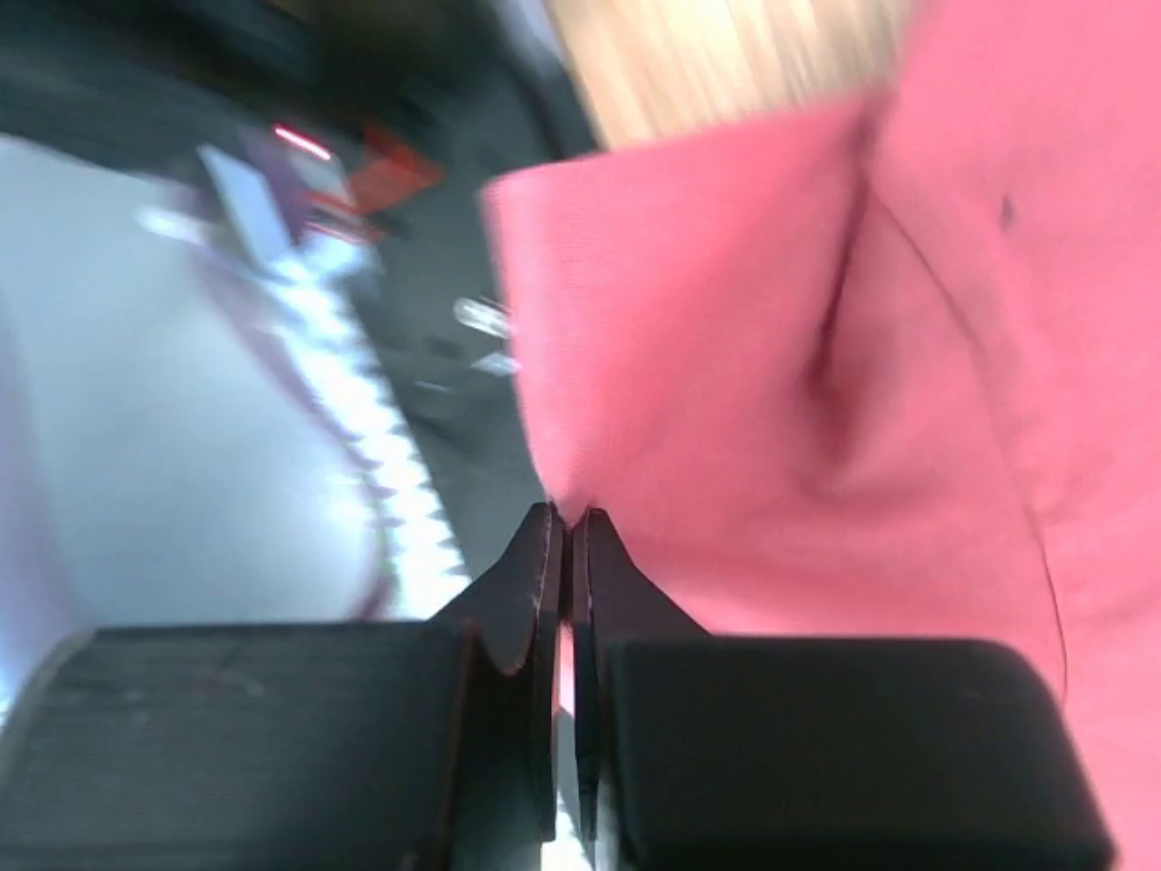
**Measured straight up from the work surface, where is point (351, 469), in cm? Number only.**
0.0

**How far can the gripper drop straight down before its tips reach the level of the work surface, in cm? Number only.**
7.0

